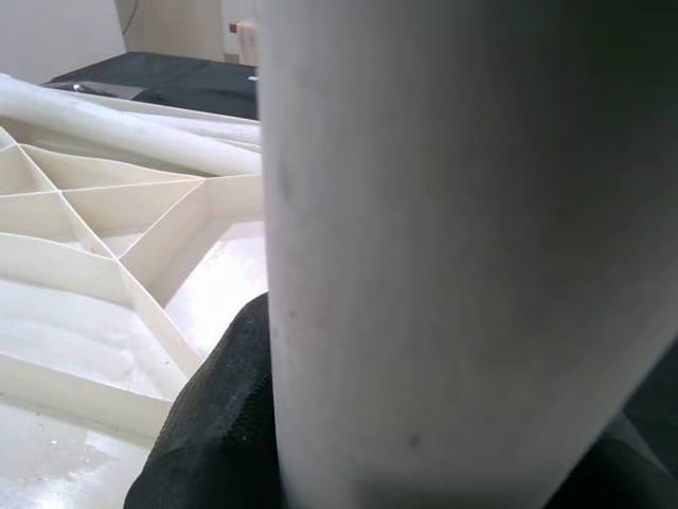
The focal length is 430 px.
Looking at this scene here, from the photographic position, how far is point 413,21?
39 mm

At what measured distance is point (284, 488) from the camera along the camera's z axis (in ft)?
0.20

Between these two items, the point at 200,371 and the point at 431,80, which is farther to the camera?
the point at 200,371

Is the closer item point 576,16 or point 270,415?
point 576,16

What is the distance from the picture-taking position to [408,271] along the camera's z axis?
1.87 inches

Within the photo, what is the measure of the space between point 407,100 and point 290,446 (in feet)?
0.15

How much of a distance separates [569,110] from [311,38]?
2.5 centimetres

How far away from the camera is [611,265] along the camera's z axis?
4.5 cm

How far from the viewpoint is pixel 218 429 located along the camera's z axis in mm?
55

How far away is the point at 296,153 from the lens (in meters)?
0.05

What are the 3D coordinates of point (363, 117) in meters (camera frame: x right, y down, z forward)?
(0.002, -0.013, 0.043)

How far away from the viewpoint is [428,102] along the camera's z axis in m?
0.04

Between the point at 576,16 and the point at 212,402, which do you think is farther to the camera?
the point at 212,402

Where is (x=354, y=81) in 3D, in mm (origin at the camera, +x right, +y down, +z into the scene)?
(1, -17, 42)

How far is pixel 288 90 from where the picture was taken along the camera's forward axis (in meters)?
0.05

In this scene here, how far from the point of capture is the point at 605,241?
0.142ft

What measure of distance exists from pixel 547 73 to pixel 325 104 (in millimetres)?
21

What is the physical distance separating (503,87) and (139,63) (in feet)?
3.19

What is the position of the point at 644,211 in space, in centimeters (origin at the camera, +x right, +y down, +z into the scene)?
(3.0, -0.4, 4.2)
